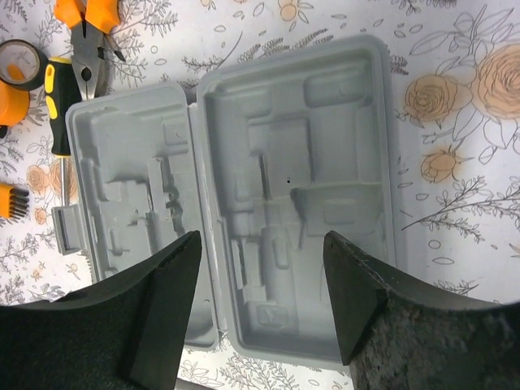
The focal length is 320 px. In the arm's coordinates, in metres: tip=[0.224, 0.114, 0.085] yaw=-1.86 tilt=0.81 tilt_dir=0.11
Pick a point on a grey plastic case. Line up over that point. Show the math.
Grey plastic case: pixel (273, 162)
Where the gripper would land: (303, 212)
Offset right in the image ~ -0.016 m
Offset up in the image ~ 0.034 m
Image right, in the arm's axes = (cos(yaw), sin(yaw)) = (cos(-1.86), sin(-1.86)) = (-0.285, -0.958)
Image up, in the arm's axes = (-sin(yaw), cos(yaw)) = (0.958, -0.285)
Move = offset right * image right + offset up * image up = -0.016 * (-0.285, -0.958) + 0.034 * (0.958, -0.285) = (0.037, 0.006) m
Target = tip + move = (0.224, 0.114) + (0.037, 0.006) = (0.261, 0.120) m
Distance to move = sqrt(0.037**2 + 0.006**2) = 0.037 m
Lined up to begin with (within 0.02 m)? 0.037 >= 0.02, so no
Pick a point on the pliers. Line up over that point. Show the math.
Pliers: pixel (91, 20)
Where the gripper would land: (303, 212)
Offset right in the image ~ -0.161 m
Offset up in the image ~ 0.141 m
Image right, in the arm's axes = (cos(yaw), sin(yaw)) = (cos(-1.86), sin(-1.86)) = (-0.285, -0.958)
Image up, in the arm's axes = (-sin(yaw), cos(yaw)) = (0.958, -0.285)
Move = offset right * image right + offset up * image up = -0.161 * (-0.285, -0.958) + 0.141 * (0.958, -0.285) = (0.181, 0.114) m
Target = tip + move = (0.224, 0.114) + (0.181, 0.114) = (0.405, 0.228) m
Distance to move = sqrt(0.181**2 + 0.114**2) = 0.214 m
Lined up to begin with (within 0.02 m)? 0.214 >= 0.02, so no
